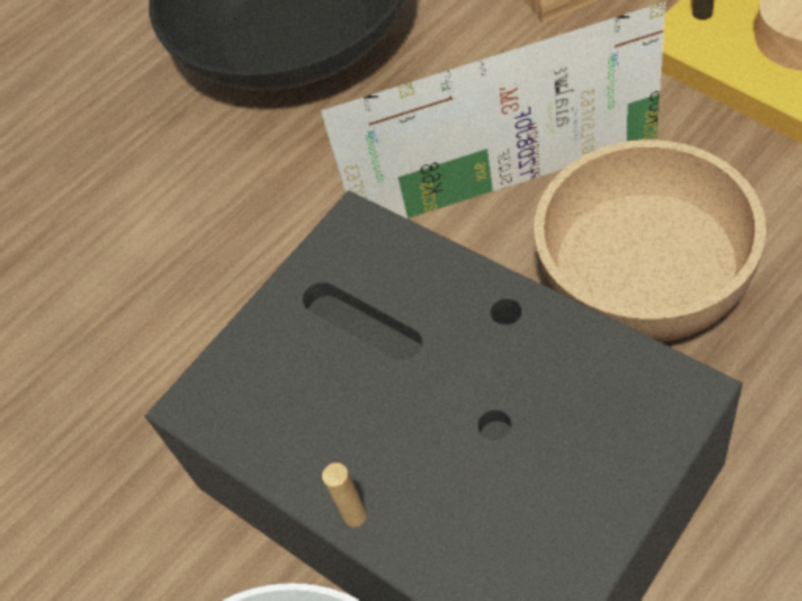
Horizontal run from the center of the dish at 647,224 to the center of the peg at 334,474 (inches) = 5
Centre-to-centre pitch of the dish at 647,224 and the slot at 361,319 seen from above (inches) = 4
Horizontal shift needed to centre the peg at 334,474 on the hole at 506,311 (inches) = 3
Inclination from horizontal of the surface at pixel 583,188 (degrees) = 79
